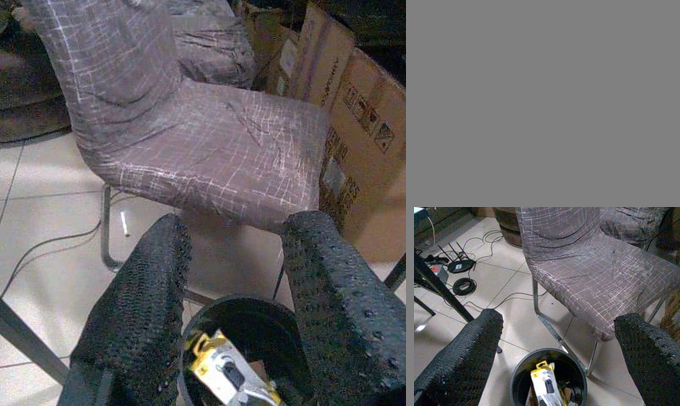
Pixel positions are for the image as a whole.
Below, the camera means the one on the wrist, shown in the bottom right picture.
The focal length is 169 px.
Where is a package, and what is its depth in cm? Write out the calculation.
Pixel: (544, 384)
Endpoints: (534, 388), (556, 382)
Apparent span = √((556 − 534)² + (388 − 382)²) = 23 px
Physical span ≈ 8.6 cm
Depth = focal length × physical span ÷ apparent span = 169 × 8.6 ÷ 23 = 63.2 cm
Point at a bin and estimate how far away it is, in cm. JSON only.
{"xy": [517, 378], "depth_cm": 58.8}
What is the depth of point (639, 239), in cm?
75.6
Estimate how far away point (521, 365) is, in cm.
59.6
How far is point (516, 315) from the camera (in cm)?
100.6
